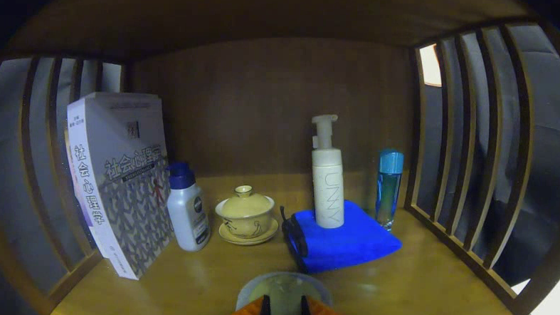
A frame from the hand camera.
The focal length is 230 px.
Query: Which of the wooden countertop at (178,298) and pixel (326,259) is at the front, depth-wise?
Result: The wooden countertop at (178,298), it seems.
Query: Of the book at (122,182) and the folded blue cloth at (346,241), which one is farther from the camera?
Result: I think the folded blue cloth.
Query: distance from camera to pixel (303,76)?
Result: Depth: 37.4 centimetres.
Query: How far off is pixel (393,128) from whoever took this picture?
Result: Looks like 38.9 centimetres.
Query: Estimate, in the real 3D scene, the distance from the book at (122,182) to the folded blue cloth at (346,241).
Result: That's roughly 29.1 centimetres.
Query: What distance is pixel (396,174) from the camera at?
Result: The camera is 29.8 centimetres from pixel (396,174).
